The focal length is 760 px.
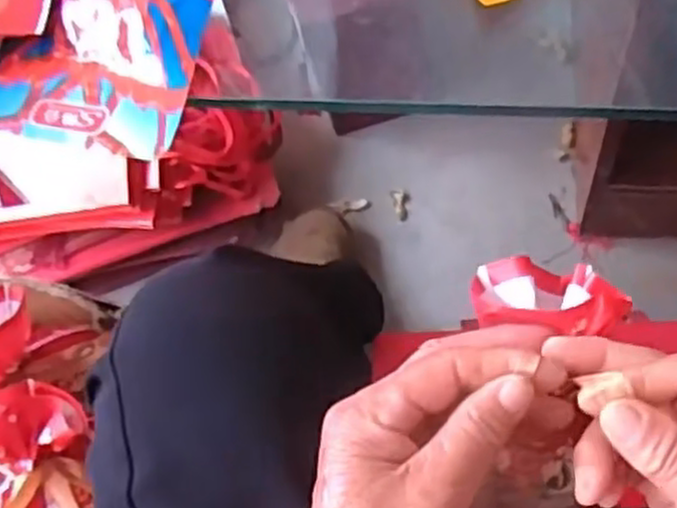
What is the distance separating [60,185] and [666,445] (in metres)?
0.642

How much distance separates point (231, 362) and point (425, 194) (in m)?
0.572

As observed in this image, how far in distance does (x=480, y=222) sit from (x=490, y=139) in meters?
0.110

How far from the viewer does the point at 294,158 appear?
0.898 metres

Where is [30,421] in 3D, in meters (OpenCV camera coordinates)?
(-0.172, 0.098, 0.490)

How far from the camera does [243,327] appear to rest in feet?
1.083

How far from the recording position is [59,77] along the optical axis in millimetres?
390

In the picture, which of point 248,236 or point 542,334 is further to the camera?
point 248,236

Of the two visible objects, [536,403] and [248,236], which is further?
[248,236]

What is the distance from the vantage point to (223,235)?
0.845m

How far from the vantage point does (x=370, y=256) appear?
2.825ft

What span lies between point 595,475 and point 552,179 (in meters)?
0.601

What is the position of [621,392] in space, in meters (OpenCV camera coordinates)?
(0.106, 0.052, 0.270)

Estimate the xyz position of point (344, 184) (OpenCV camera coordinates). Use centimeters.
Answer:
(1.2, -7.9, 89.3)

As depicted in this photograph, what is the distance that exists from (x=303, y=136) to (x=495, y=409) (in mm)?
648

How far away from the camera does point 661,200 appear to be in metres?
0.732

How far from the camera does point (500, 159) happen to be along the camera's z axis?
85.8 centimetres

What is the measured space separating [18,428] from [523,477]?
0.296 metres

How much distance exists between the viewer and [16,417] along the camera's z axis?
1.592ft

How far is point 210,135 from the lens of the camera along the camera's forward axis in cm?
81.1
